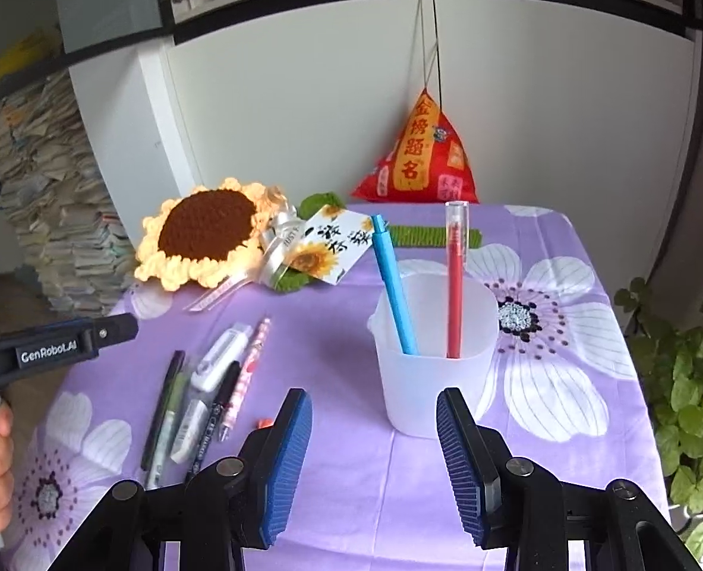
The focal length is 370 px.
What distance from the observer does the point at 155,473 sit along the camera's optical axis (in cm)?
22.5

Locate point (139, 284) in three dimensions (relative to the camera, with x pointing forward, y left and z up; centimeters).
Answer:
(44.1, 28.9, 0.4)

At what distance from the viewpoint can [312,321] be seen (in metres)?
0.344

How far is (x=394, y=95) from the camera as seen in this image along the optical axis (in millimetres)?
579

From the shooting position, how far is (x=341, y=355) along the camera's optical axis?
30.7 centimetres

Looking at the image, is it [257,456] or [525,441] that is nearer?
[257,456]

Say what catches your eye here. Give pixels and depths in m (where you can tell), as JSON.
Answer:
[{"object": "red triangular pouch", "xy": [419, 158], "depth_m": 0.514}, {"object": "translucent white cup", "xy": [434, 354]}, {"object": "red pen", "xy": [455, 277]}, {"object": "blue pen", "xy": [394, 283]}]

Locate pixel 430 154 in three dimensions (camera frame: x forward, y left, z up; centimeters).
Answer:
(50.6, -11.4, 19.3)

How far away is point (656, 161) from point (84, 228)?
61.10 inches

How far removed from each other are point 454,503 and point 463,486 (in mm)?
150

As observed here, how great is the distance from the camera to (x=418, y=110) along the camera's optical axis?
0.524 meters

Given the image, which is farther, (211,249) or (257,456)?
(211,249)

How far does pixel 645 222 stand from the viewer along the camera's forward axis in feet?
1.987

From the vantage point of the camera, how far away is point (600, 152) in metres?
0.549

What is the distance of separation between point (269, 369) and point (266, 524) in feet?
0.816

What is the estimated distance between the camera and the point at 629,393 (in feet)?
0.734

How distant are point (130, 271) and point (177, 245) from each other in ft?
2.695

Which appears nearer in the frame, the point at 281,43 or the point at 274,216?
the point at 274,216
